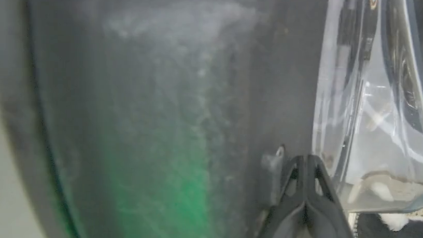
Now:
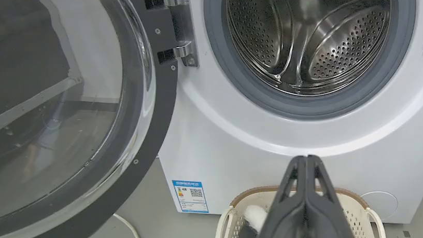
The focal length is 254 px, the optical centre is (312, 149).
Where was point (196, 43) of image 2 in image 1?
[370, 39]
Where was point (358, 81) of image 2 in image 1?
out of view
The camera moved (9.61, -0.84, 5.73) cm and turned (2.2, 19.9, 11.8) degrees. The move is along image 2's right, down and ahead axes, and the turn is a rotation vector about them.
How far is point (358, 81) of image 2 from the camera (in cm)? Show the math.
In image 1: out of view, so can't triangulate
Depth ~ 47.3 cm
